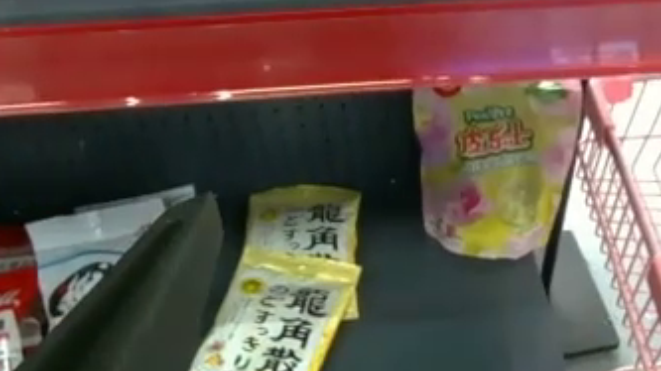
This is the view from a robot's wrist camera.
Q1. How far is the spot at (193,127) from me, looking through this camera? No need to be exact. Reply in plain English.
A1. The range from the camera to the spot at (193,127) is 76 cm.

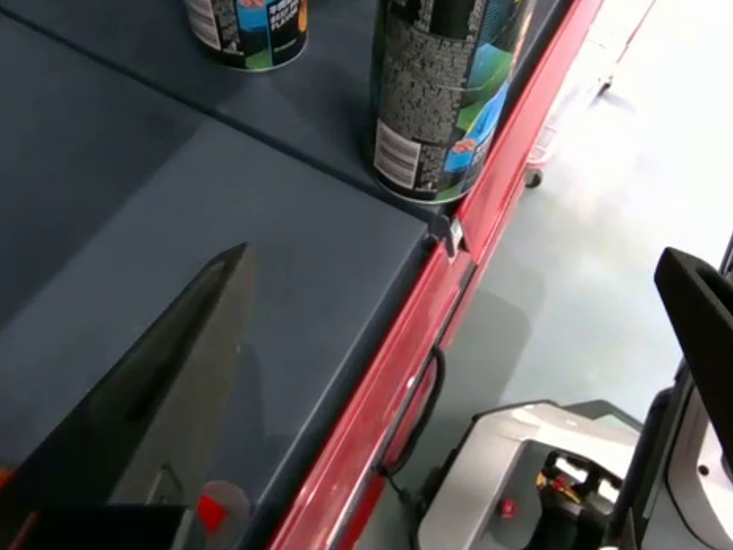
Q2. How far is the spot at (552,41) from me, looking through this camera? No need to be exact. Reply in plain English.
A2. The range from the camera to the spot at (552,41) is 36 cm.

